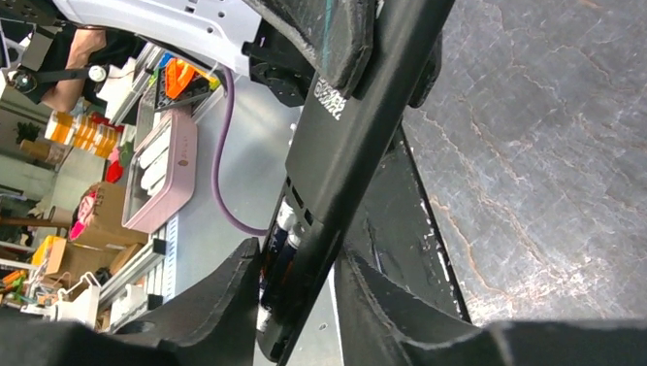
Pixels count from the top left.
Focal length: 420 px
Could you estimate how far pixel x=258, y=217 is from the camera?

575 millimeters

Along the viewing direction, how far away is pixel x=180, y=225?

746 millimeters

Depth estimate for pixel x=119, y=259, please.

2776 millimeters

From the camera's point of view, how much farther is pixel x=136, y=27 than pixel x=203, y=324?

327 millimeters

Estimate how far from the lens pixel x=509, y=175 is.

341 millimeters

